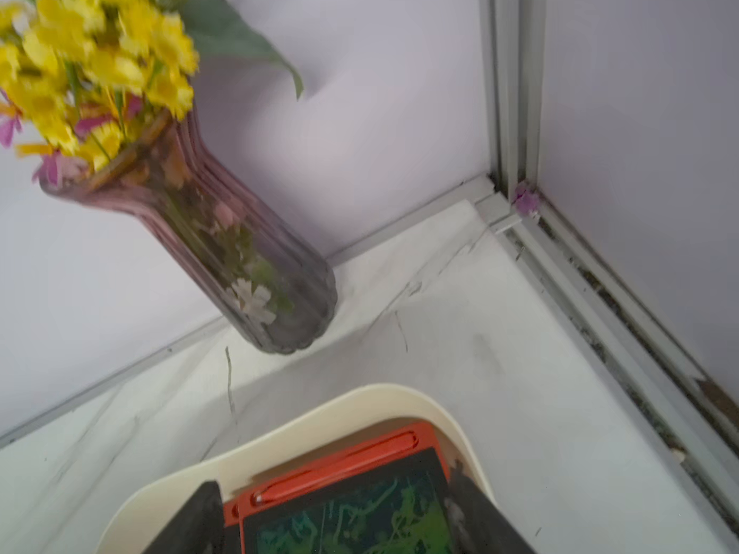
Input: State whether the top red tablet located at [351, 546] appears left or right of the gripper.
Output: right
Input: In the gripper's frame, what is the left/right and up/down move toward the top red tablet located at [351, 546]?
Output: right: 1.3 cm and down: 14.5 cm
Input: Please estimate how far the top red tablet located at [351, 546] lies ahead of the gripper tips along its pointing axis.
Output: 7.3 cm
